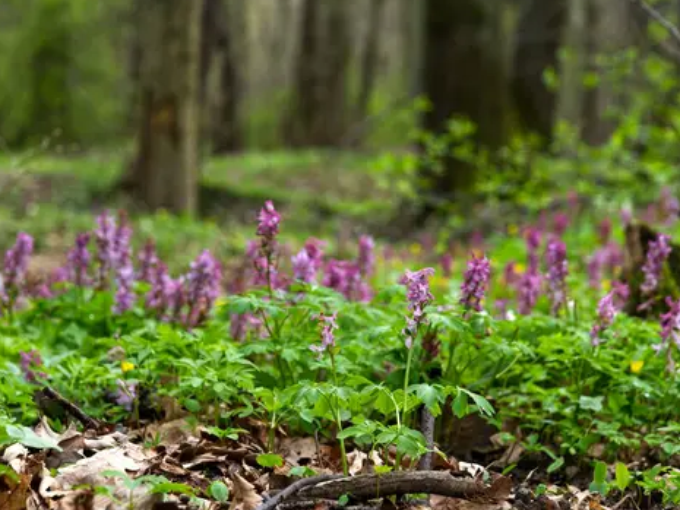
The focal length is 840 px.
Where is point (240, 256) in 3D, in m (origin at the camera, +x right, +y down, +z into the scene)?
(-1.07, 0.02, 9.07)

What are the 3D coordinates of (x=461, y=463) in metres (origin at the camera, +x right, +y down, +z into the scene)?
(0.45, 0.78, 3.14)

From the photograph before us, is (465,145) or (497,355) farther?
(465,145)

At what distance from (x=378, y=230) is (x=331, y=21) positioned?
520 inches

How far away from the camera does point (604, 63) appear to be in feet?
25.0

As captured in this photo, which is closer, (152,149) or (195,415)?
(195,415)

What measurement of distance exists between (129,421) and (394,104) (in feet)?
20.0

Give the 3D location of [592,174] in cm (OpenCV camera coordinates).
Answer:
(279, -89, 927)

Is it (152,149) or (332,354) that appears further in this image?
(152,149)

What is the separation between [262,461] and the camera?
106 inches

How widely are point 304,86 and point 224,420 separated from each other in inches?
830

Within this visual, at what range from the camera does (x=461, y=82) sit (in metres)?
10.7

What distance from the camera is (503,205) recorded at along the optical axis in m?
9.57

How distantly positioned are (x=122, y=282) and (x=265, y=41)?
132 feet

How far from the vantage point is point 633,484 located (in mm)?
3088

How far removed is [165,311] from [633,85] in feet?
28.2

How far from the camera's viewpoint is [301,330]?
340 centimetres

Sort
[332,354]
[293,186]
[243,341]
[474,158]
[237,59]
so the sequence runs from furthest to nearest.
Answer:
[237,59] > [293,186] > [474,158] > [243,341] > [332,354]

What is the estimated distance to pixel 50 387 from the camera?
3170mm

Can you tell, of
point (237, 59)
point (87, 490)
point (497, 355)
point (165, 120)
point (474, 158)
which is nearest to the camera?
point (87, 490)

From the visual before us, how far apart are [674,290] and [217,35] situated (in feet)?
60.1

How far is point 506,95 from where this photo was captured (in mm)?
10934

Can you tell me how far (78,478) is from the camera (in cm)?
262
